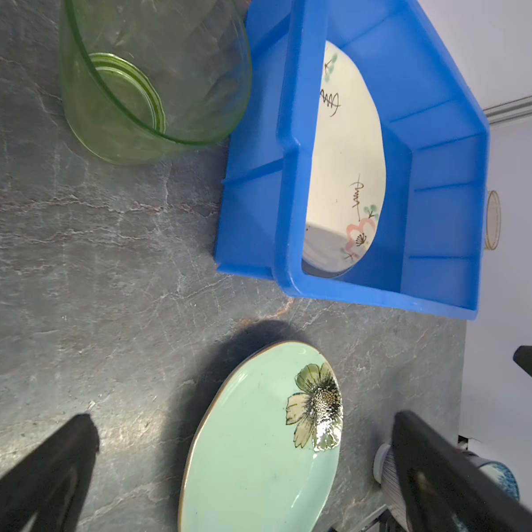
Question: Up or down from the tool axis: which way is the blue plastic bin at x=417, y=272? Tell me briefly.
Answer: Move down.

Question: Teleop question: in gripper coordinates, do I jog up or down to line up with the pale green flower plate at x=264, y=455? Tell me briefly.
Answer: It's down in the gripper's frame.

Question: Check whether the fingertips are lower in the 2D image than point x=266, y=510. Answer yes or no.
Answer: No.

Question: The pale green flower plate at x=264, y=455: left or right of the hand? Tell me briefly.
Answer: Right, that's it.

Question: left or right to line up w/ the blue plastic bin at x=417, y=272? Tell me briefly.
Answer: Pretty sure it's right.

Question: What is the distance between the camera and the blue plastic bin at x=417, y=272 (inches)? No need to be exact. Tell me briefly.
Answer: I'd say 17 inches.

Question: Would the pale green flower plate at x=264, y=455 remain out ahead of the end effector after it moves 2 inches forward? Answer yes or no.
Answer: yes

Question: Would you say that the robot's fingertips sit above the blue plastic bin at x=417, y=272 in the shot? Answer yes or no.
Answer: No.

